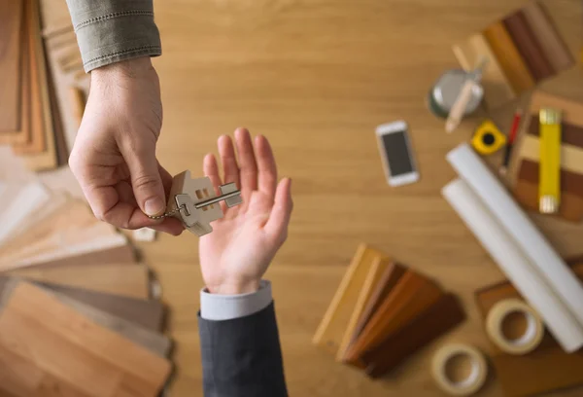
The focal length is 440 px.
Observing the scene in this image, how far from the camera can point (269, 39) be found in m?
0.92

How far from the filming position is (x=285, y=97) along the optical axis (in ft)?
2.98

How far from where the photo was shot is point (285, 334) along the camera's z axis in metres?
0.88

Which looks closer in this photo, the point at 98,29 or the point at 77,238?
the point at 98,29

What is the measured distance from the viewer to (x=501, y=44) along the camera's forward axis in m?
0.92

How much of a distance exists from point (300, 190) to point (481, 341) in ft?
1.55

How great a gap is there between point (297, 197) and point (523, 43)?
57cm

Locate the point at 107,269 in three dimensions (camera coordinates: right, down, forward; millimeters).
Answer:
(-367, 140, 875)

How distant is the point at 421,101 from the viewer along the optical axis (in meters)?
0.91

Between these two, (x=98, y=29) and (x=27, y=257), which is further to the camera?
(x=27, y=257)

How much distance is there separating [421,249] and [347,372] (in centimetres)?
29

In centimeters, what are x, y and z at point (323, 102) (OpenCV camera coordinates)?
(7, -20, 91)

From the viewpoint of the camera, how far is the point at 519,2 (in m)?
0.94

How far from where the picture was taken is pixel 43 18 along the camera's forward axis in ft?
3.03

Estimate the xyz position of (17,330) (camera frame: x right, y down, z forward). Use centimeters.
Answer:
(-54, 26, 86)

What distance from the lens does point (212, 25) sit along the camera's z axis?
3.02ft

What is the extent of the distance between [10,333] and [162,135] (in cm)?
48

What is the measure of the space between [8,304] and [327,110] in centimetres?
74

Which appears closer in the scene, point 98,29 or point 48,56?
point 98,29

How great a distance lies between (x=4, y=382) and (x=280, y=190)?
2.20 ft

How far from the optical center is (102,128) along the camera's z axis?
1.74 ft
